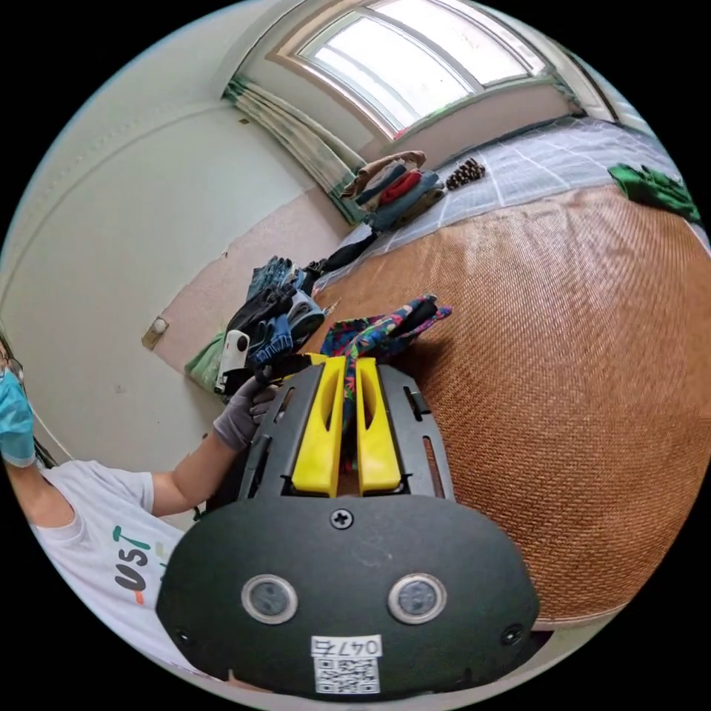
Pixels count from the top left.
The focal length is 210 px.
How far away from the viewer does point x=338, y=262 sit? Tell me briefly. -> Maybe 97.9 cm.
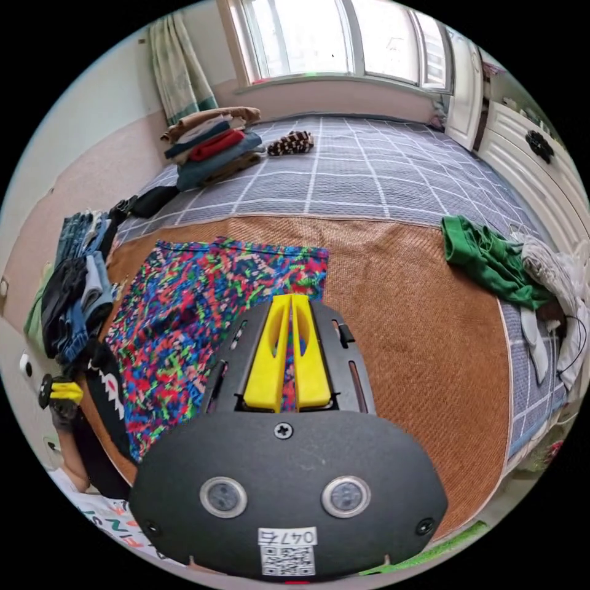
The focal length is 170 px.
How far away from the viewer does point x=196, y=257 sit? Tell me briefly. -> Maybe 35.1 cm.
